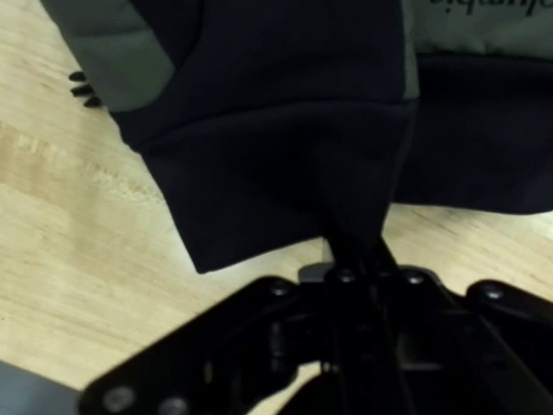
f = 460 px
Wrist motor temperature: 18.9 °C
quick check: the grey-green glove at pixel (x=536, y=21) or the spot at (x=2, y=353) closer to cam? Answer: grey-green glove at pixel (x=536, y=21)
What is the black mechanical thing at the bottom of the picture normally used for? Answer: Gripping and picking things up
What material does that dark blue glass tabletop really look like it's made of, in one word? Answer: Wood
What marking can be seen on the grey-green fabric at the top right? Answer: It has dark, upside-down lettering that is partly cut off and shows "olumbia".
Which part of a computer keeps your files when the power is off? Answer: The storage drive
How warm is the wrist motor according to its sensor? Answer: 18.9 °C
